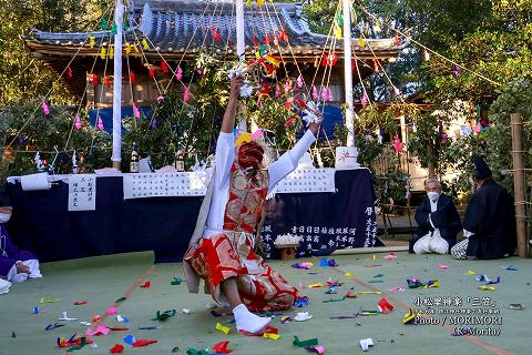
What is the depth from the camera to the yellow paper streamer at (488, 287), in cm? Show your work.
Edge pixels: (479, 287), (495, 288)
Real size parallel to the image plane ≈ 12.8 cm
Size in pixels = sqrt((495 - 479)^2 + (288 - 287)^2) = 16 px
Focal length ≈ 610 px
Depth = focal length * real size / size in pixels = 610 * 12.8 / 16 = 488.0 cm
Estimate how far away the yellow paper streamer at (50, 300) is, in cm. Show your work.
Edge pixels: (39, 300), (59, 300)
Real size parallel to the image plane ≈ 16.1 cm
Size in pixels = 59 - 39 = 20 px
Depth = focal length * real size / size in pixels = 610 * 16.1 / 20 = 491.1 cm
